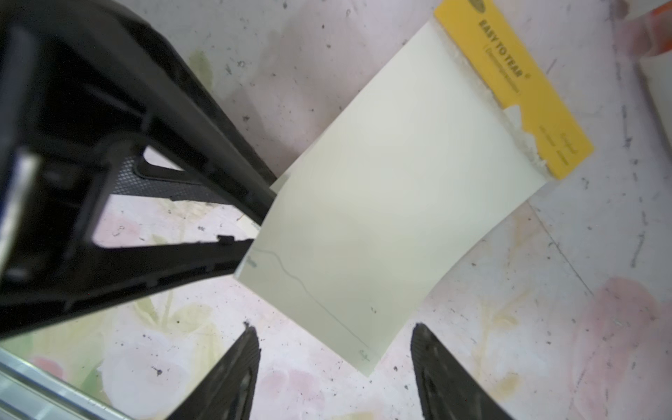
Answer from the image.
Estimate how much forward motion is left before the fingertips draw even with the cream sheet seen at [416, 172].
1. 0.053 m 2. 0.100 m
1. 0.053 m
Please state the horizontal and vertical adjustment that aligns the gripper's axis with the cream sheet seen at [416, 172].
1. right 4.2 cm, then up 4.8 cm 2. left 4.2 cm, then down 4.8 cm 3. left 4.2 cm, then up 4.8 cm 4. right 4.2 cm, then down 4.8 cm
1. right 4.2 cm, then up 4.8 cm
